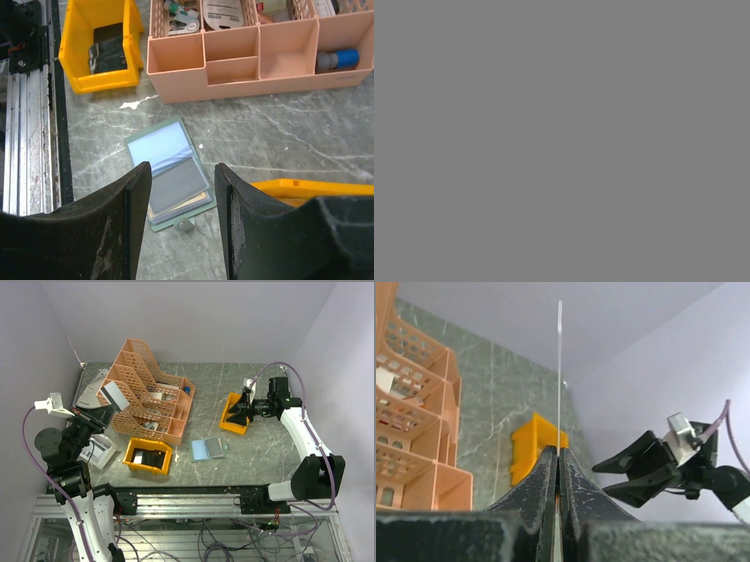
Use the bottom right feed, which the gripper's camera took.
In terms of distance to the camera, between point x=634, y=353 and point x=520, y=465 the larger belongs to point x=634, y=353.
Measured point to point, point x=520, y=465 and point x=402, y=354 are 30.4 cm apart.
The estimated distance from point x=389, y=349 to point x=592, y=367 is 75.0 cm.
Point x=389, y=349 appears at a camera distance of 48.2 cm.
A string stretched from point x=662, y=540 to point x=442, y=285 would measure 79.3 cm.
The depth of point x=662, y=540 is 3.7 cm.
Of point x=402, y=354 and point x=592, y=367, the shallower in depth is point x=402, y=354.
